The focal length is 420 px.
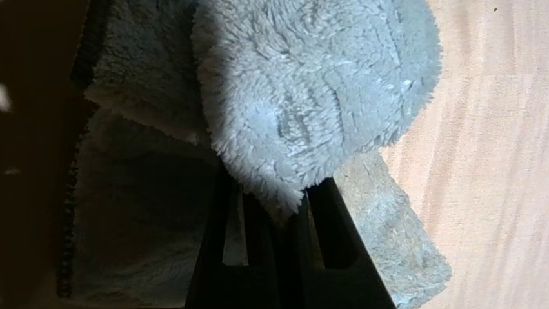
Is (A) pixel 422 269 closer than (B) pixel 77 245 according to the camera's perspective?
No

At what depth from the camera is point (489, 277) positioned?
23.2 cm

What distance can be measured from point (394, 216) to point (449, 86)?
0.244 feet

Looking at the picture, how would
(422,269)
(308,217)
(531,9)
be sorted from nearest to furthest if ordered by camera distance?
1. (308,217)
2. (422,269)
3. (531,9)

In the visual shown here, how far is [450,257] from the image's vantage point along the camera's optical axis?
0.22 meters

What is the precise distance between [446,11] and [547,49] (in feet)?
0.20

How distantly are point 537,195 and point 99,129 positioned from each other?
216 millimetres

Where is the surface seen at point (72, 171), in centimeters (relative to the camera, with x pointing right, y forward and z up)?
(-6.3, 12.5, -0.5)

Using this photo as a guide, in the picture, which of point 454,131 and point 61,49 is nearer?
point 61,49

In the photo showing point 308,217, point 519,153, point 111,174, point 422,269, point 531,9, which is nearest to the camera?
point 308,217

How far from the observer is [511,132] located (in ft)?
0.69

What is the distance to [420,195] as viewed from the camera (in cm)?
20.0

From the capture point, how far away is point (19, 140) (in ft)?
0.43

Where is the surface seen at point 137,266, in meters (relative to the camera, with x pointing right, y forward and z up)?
(-0.043, 0.127, -0.035)

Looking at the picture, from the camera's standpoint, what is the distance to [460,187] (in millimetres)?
208

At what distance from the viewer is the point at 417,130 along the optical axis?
7.52 inches

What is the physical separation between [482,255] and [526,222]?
0.097 ft

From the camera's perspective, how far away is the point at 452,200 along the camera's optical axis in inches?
8.21

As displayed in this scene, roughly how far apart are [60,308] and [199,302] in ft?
0.34

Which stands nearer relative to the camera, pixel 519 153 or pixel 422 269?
pixel 422 269

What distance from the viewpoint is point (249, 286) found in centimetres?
8.1

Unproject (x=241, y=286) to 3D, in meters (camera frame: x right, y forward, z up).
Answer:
(-0.006, 0.081, -0.025)
